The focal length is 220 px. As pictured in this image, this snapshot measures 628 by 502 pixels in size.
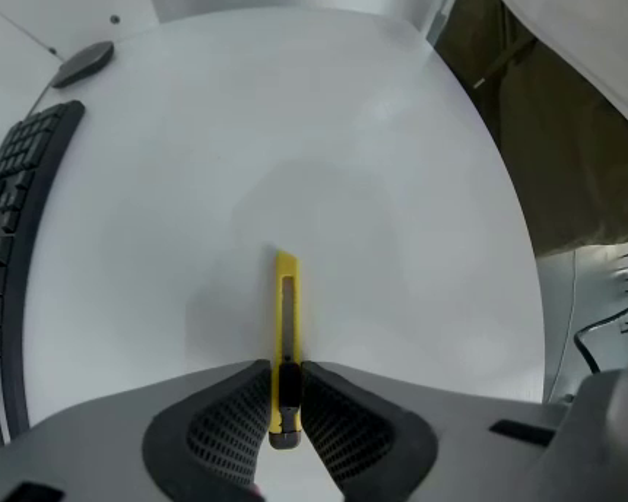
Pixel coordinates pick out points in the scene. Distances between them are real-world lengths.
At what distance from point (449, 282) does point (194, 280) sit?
152 millimetres

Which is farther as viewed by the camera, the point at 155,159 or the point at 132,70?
the point at 132,70

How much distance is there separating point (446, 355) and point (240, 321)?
0.403 feet

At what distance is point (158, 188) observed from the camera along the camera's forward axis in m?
0.12

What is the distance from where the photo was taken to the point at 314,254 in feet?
0.40

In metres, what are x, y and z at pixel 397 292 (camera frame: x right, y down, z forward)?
(0.049, 0.024, 0.124)

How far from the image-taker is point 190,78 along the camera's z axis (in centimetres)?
14.9

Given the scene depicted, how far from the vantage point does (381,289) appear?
123 millimetres

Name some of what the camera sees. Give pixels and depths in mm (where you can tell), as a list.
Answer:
- keyboard [3, 276]
- slim yellow utility knife [286, 320]: 109 mm
- white table [367, 174]: 142 mm

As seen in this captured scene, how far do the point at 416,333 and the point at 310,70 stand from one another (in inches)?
8.65

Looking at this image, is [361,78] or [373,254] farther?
[361,78]

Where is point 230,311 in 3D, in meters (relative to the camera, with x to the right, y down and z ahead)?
(-0.044, 0.032, 0.108)

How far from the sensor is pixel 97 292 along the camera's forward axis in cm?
9.7

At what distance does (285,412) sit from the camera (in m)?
0.10

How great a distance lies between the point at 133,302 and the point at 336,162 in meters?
0.15

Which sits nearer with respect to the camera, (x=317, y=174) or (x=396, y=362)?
(x=396, y=362)

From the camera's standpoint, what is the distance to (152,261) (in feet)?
0.35

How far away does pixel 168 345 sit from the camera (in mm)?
98
